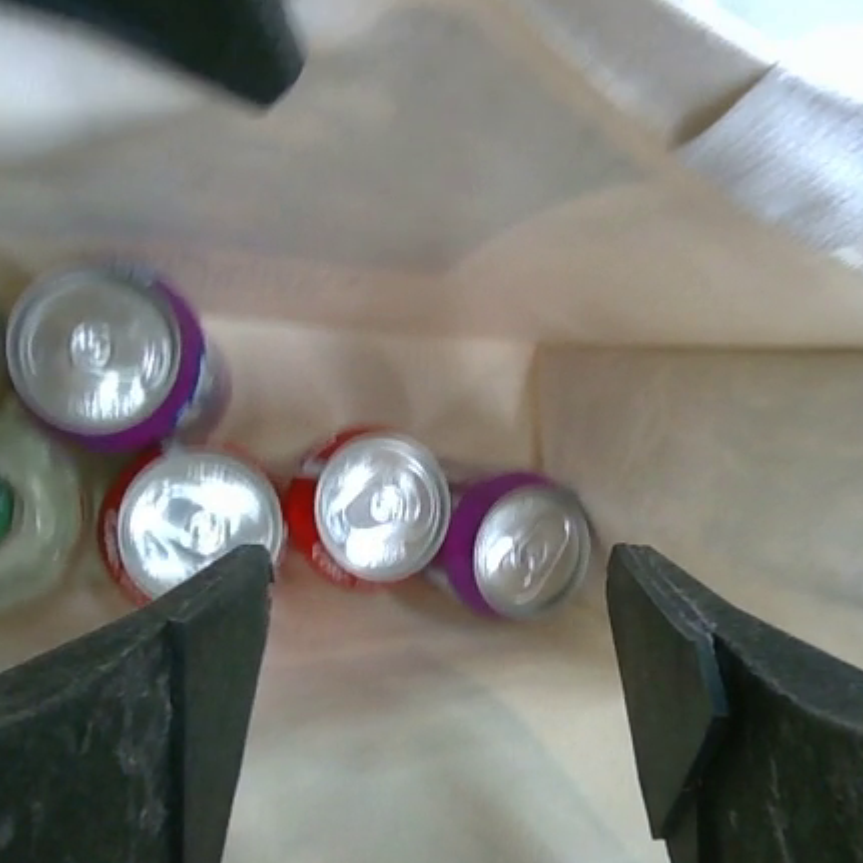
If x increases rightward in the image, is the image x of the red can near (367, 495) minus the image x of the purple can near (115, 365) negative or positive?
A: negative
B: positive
B
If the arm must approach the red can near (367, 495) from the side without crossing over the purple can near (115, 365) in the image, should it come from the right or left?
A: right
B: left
A
